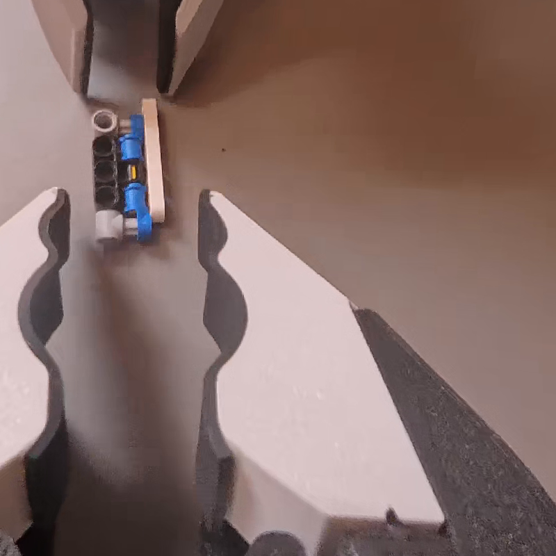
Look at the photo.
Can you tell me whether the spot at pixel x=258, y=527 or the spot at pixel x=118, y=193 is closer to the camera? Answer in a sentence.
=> The spot at pixel x=258, y=527 is nearer.
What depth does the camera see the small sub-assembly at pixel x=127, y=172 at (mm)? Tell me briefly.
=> Somewhere near 157 millimeters.
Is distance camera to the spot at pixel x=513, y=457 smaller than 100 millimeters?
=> yep
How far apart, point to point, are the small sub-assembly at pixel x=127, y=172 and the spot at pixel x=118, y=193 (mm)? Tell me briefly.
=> Approximately 9 millimeters.
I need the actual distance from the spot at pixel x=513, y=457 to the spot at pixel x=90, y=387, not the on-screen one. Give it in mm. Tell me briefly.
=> Roughly 99 millimeters.
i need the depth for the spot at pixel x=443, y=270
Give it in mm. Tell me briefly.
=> Roughly 182 millimeters from the viewpoint.
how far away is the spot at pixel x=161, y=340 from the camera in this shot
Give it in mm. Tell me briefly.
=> 151 millimeters.
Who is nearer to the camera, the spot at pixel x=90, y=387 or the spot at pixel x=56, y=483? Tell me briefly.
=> The spot at pixel x=56, y=483, by the look of it.
